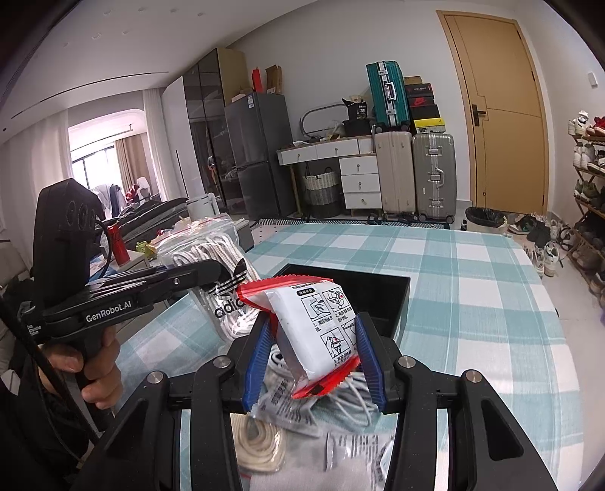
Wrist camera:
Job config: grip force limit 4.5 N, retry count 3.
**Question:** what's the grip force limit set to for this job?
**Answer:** The grip force limit is 4.5 N.

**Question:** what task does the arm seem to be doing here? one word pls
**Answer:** Packing

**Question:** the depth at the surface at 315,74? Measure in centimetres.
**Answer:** approximately 189 cm

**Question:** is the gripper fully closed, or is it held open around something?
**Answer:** held open around a packet

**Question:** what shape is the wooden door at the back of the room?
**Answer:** The door is a tall rectangle.

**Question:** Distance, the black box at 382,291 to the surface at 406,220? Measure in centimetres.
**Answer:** approximately 176 cm

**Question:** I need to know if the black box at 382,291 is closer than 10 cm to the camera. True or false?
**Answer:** false

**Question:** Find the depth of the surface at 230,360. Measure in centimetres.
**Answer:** approximately 8 cm

